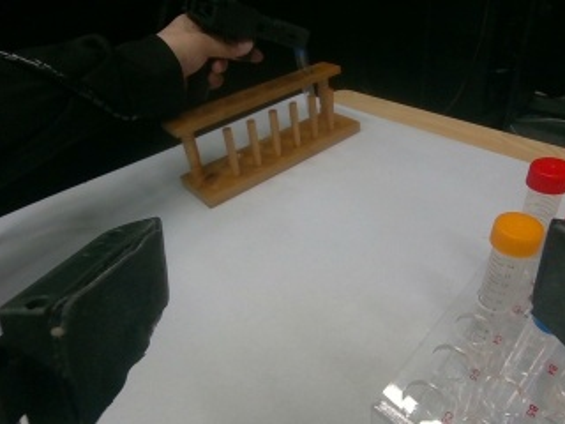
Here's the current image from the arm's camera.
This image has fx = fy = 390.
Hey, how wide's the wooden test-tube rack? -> Somewhere near 9.8 centimeters.
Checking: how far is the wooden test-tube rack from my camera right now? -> Roughly 43.4 centimeters.
